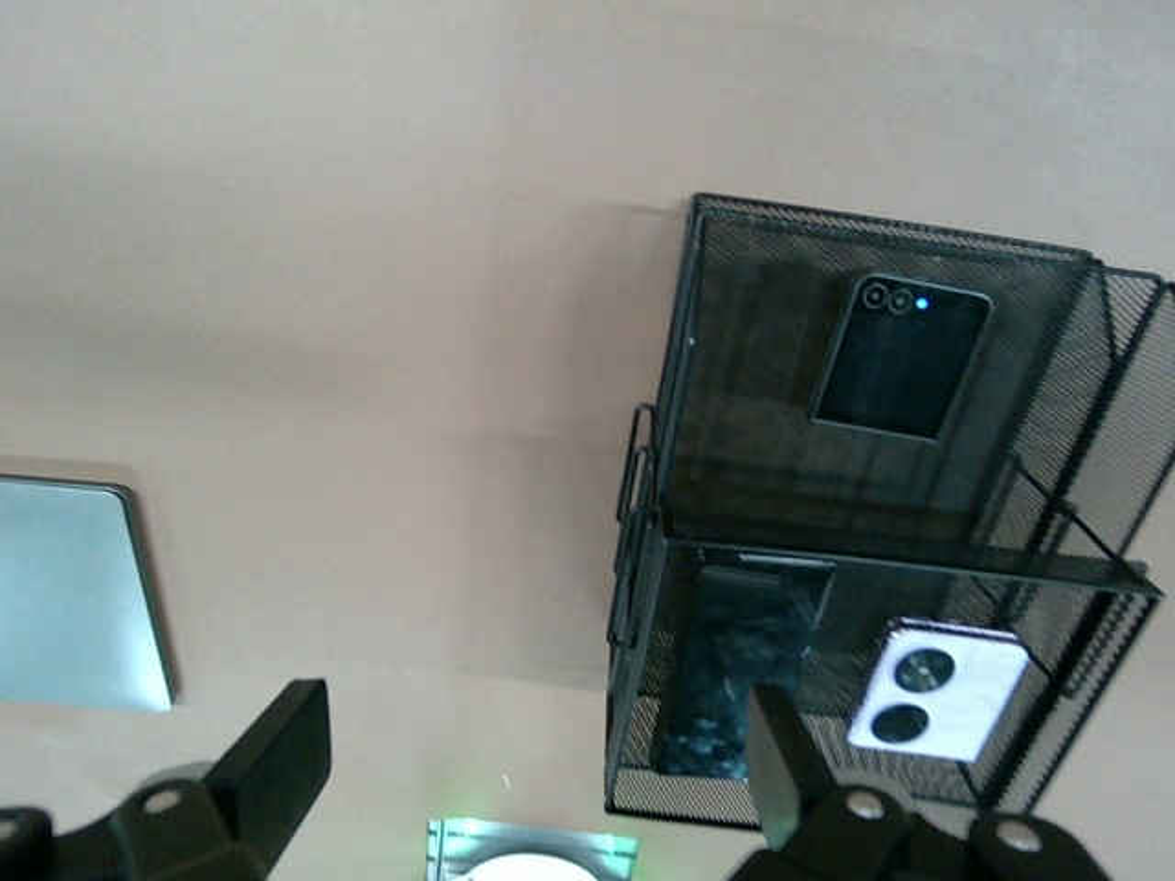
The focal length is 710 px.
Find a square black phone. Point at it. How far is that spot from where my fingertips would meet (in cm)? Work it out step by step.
Where the fingertips would meet: pixel (545, 702), depth ≈ 16.4 cm
Square black phone: pixel (907, 338), depth ≈ 36.0 cm
Forward = object depth − fingertip depth = 36.0 − 16.4 = 19.6 cm
Right of the fingertips ≈ 17.2 cm
Down from the fingertips ≈ -11.3 cm
Total distance = √(forward² + right² + down²) = √(19.6² + 17.2² + (-11.3)²) = 28.4 cm
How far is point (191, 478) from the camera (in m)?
0.500
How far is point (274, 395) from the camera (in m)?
0.471
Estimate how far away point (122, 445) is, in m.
0.489
